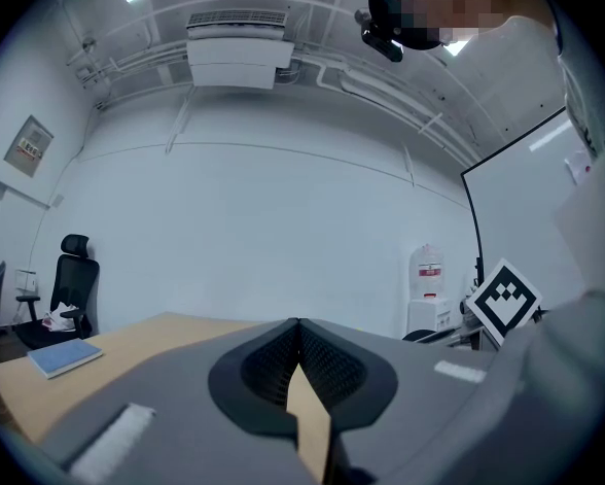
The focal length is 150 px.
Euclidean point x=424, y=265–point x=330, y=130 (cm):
156.8
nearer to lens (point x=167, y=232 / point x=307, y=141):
point x=167, y=232
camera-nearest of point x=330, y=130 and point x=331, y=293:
point x=331, y=293
